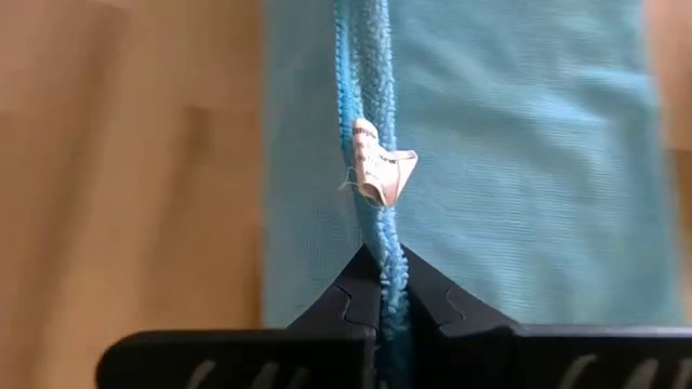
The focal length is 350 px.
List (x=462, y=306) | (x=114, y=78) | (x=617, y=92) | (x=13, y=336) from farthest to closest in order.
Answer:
(x=617, y=92), (x=114, y=78), (x=13, y=336), (x=462, y=306)

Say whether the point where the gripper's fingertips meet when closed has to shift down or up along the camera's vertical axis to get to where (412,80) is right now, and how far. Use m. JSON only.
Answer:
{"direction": "up", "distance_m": 0.089}

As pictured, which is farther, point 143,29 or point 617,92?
point 617,92

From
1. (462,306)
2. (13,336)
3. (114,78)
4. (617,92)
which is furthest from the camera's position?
(617,92)

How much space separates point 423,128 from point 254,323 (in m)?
0.144

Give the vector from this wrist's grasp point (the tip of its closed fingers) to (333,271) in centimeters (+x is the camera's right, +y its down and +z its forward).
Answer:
(-1.9, 1.9, 6.5)

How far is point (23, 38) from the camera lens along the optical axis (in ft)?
0.622

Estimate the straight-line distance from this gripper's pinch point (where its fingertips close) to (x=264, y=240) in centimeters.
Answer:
9.7

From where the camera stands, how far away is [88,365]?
0.538ft

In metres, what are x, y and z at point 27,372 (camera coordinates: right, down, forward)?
(-0.149, 0.081, 0.160)

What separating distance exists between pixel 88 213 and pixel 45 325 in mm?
55

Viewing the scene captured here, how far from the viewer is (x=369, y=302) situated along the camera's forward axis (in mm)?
68

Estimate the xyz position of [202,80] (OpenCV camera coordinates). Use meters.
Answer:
(-0.085, -0.066, 0.200)

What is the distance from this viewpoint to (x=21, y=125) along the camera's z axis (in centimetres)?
18.1

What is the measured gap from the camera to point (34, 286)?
0.167 metres

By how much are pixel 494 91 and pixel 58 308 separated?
10.43 inches

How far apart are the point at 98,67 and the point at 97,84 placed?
0.034ft

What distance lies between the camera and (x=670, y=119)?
0.239 metres

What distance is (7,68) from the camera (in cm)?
18.5

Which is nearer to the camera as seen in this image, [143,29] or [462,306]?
[462,306]

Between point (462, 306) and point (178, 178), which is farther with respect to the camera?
point (178, 178)

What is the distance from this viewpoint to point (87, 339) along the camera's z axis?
0.166 meters

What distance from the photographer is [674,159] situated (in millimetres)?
233

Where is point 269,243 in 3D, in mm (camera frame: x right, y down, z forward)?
(-43, 25, 187)

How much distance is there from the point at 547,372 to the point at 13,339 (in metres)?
0.222

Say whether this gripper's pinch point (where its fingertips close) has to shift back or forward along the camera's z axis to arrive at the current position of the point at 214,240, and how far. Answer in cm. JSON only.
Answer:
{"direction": "forward", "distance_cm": 7.5}

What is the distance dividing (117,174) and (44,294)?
0.066m
